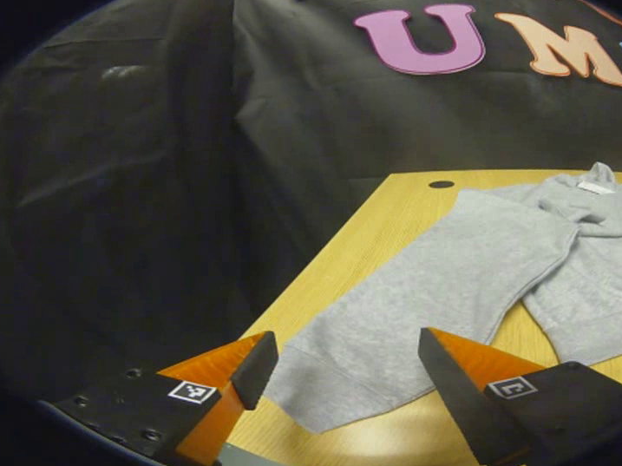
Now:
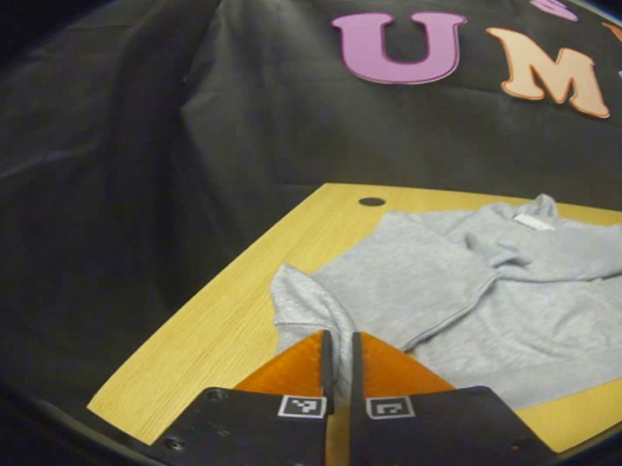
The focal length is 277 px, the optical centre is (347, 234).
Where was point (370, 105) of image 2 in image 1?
[419, 96]
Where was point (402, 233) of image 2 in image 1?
[478, 205]
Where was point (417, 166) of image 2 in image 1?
[473, 148]
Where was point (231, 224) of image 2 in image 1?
[301, 224]
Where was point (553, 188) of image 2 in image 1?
[604, 158]
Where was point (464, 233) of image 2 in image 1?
[537, 200]
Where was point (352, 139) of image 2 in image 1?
[408, 129]
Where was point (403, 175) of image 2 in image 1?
[461, 159]
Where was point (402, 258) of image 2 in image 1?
[484, 224]
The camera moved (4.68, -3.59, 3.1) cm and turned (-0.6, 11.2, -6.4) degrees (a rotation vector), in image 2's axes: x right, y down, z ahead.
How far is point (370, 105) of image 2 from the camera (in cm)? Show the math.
Match in image 1: (419, 96)
Lens distortion: too large to triangulate
Depth ≈ 58.3 cm
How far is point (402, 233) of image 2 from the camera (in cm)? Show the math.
Match in image 1: (478, 205)
Lens distortion: too large to triangulate
Depth ≈ 38.4 cm
